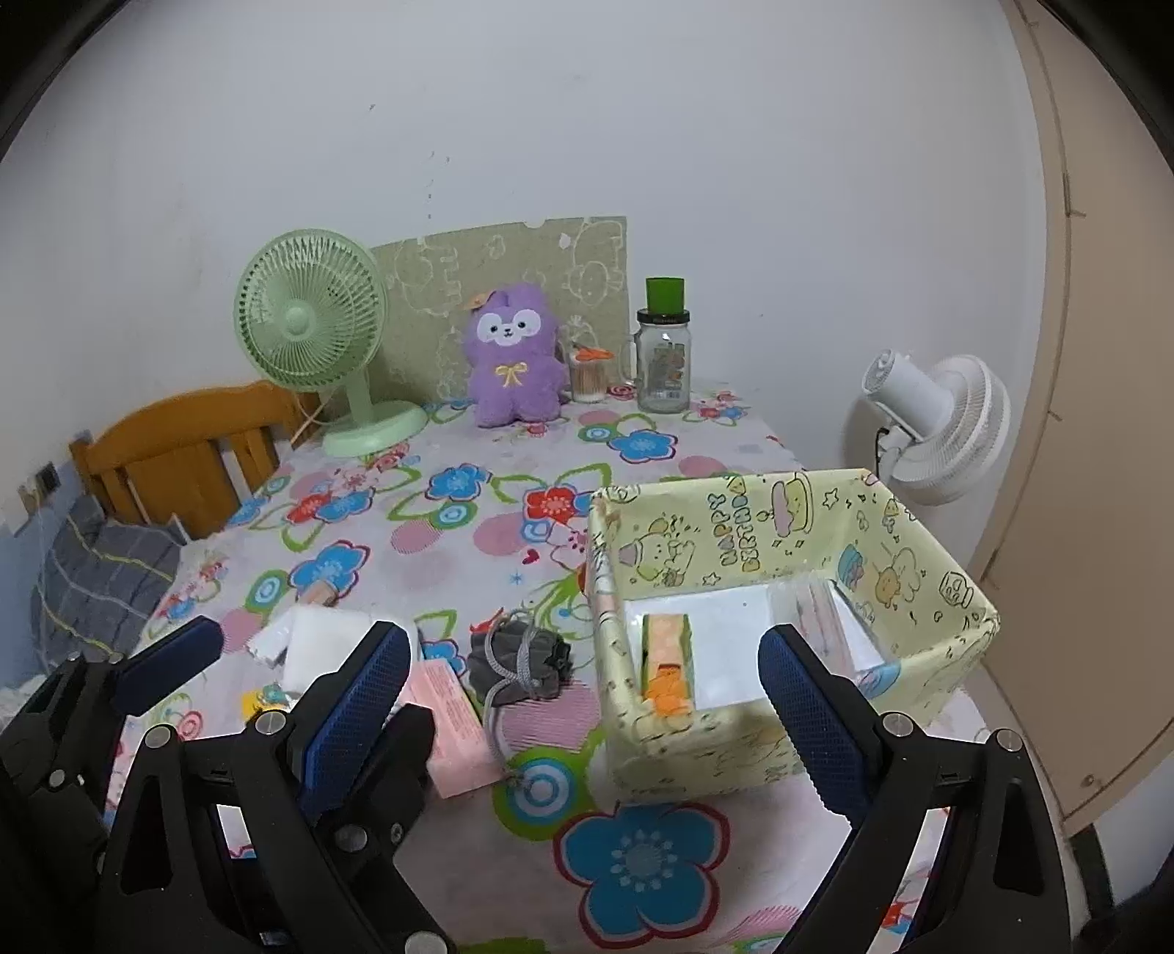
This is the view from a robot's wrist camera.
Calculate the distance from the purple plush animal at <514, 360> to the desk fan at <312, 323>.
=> Measured in 3D, the distance from the purple plush animal to the desk fan at <312, 323> is 27.3 cm.
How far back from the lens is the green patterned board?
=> Along the camera's viewing axis, the green patterned board is 62.5 cm out.
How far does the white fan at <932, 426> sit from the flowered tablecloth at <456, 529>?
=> The distance from the flowered tablecloth to the white fan at <932, 426> is 73.5 cm.
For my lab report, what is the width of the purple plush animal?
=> The purple plush animal is roughly 12.9 cm across.
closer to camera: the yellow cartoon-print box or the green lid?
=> From the camera's viewpoint, the closer of the yellow cartoon-print box and the green lid is the yellow cartoon-print box.
